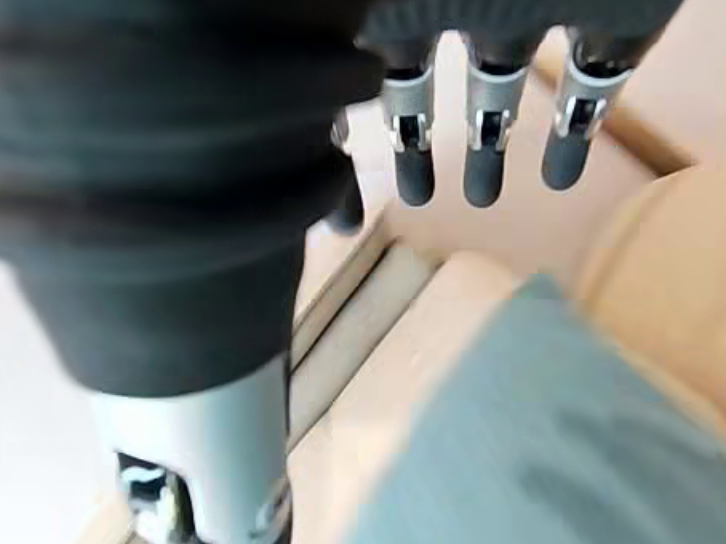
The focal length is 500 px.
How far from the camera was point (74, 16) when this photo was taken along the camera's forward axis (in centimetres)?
4.2

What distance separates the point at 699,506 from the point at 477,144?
161mm

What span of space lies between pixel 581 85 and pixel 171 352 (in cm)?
12.9

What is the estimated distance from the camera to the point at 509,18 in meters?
0.081

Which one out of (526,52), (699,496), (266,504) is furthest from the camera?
(699,496)

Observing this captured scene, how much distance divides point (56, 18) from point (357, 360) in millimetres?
466

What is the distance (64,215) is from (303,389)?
45.7cm

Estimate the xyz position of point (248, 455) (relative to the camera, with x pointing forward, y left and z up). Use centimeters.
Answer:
(7.1, 1.6, -2.6)

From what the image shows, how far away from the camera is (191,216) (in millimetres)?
51

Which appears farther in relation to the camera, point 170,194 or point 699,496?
point 699,496

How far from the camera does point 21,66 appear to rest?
0.143 ft

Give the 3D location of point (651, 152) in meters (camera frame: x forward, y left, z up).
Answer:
(0.668, -0.389, 0.160)

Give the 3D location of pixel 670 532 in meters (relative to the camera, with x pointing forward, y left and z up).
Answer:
(0.176, -0.113, -0.096)

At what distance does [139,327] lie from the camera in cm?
5.6

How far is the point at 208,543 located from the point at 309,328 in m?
0.414

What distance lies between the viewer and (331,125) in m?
0.064

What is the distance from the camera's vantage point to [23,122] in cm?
4.4

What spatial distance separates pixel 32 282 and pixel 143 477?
0.032m

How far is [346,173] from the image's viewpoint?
0.068 m

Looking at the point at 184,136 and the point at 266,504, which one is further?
the point at 266,504

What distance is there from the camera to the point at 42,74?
4.3cm

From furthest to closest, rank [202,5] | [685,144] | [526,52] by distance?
1. [685,144]
2. [526,52]
3. [202,5]

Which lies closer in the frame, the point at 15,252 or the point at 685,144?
the point at 15,252
